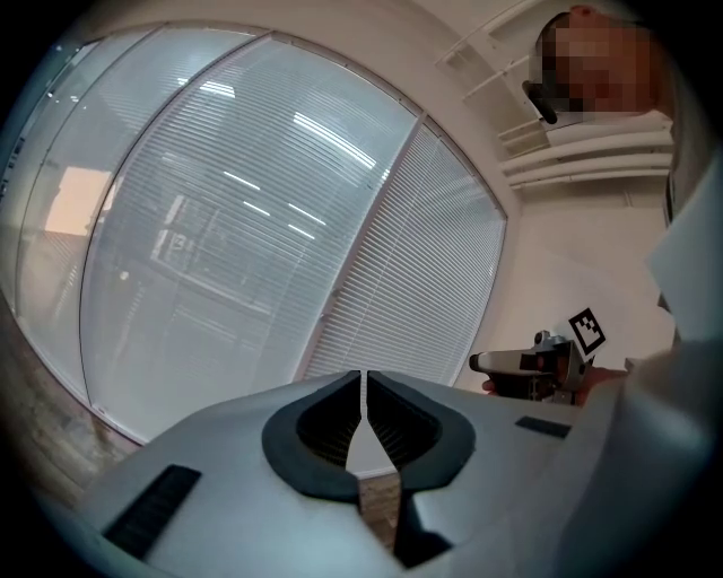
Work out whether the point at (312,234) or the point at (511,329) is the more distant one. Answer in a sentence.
The point at (511,329) is deeper.

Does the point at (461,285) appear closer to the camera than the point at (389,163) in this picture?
no

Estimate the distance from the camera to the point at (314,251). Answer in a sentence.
The point at (314,251) sits about 0.637 m away.

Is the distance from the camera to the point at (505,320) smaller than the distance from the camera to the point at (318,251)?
no

